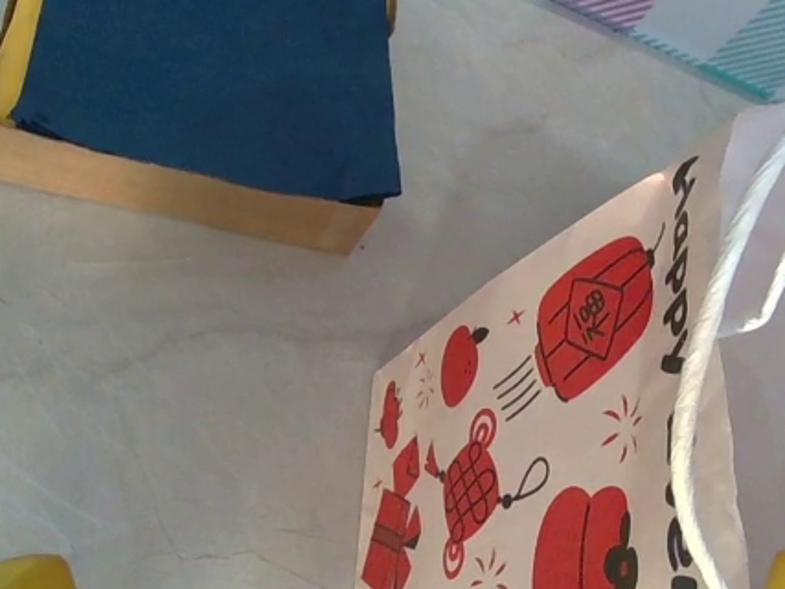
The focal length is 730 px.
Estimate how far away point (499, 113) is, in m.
0.55
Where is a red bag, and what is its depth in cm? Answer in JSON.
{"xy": [570, 519], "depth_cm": 23.4}
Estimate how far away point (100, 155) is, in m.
0.35
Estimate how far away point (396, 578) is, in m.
0.33
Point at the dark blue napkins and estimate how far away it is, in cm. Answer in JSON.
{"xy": [204, 50], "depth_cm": 41.7}
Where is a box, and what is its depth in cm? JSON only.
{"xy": [149, 184], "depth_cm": 37.2}
